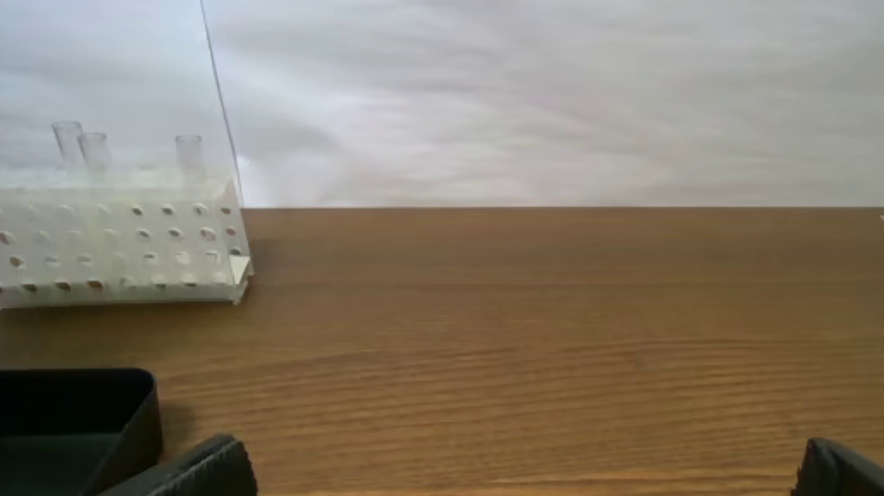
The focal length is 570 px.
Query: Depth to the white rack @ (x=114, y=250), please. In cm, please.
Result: Roughly 40.8 cm.
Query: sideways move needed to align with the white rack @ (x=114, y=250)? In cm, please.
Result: Left: 30.3 cm.
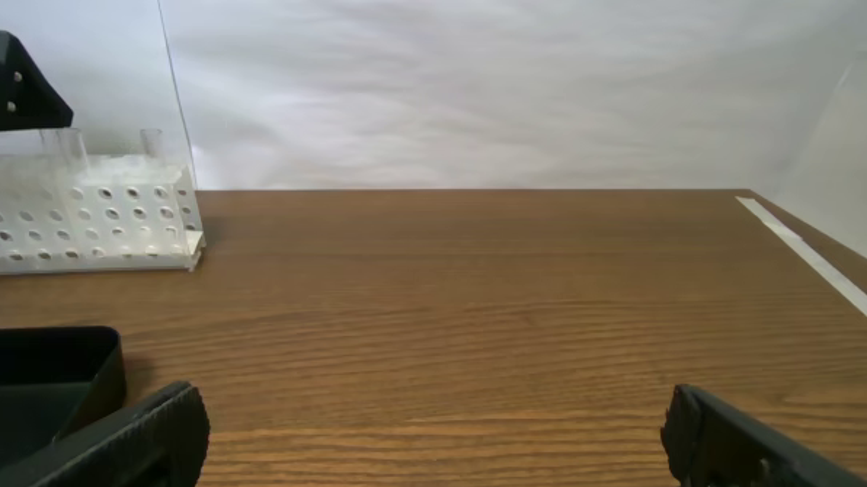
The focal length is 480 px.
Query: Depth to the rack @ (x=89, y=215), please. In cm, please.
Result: Roughly 40.3 cm.
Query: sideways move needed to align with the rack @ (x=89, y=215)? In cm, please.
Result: Left: 30.0 cm.
